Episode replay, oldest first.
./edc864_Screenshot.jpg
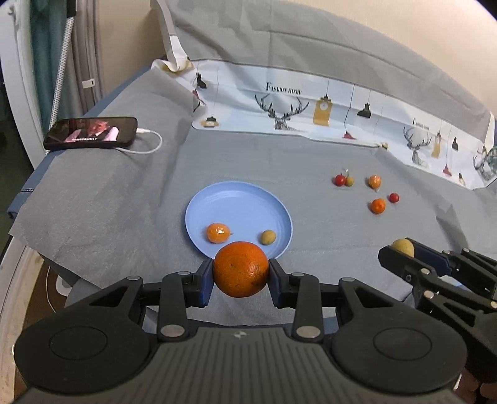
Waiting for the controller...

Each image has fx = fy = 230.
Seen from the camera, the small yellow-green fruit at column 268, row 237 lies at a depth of 16.1 in.
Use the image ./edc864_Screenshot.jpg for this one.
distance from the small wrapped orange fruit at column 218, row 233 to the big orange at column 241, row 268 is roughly 10.4 in
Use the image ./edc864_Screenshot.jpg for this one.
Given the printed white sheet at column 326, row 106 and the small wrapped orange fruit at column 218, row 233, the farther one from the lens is the printed white sheet.
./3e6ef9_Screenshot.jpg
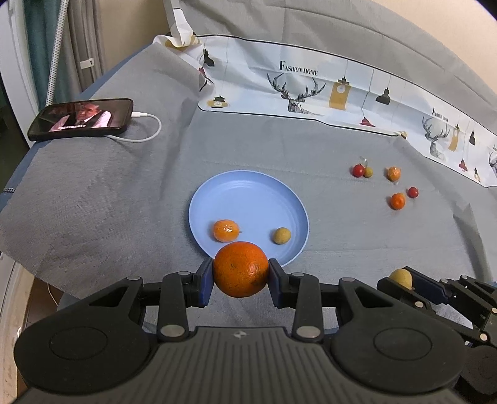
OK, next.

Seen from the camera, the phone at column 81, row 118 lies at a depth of 9.6 in.
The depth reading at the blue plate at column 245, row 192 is 16.5 in.
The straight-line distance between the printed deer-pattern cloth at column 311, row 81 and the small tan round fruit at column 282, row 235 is 21.1 in.
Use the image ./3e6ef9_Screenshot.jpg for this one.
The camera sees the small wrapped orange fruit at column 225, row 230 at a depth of 13.5 in.
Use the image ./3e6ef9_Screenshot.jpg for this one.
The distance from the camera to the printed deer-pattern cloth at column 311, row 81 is 24.7 in.
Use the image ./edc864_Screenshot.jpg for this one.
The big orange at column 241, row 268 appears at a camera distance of 5.0 in.
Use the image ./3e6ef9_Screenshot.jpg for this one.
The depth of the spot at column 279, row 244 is 14.4 in.
